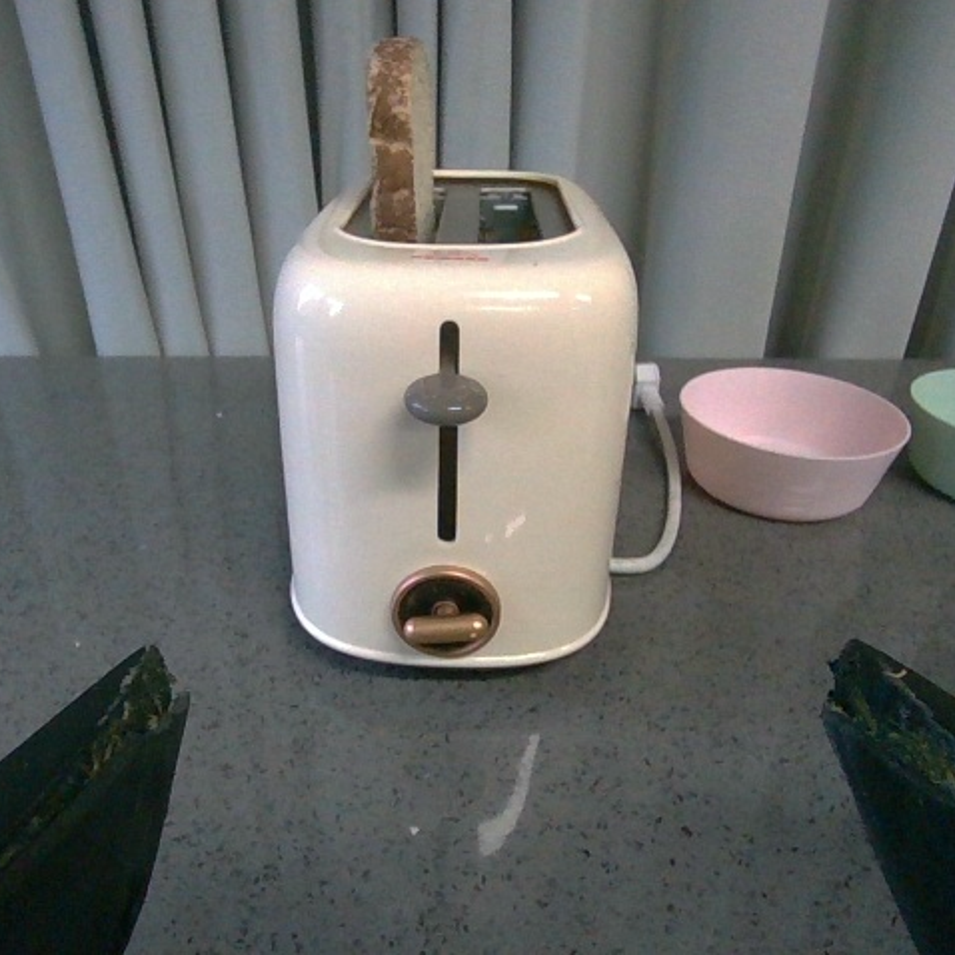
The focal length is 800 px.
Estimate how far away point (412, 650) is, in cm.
29.6
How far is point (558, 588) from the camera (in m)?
0.29
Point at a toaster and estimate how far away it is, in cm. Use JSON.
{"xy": [452, 370], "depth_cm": 24.6}
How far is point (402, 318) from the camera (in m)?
0.25
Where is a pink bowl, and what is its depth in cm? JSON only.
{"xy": [830, 436], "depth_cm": 46.8}
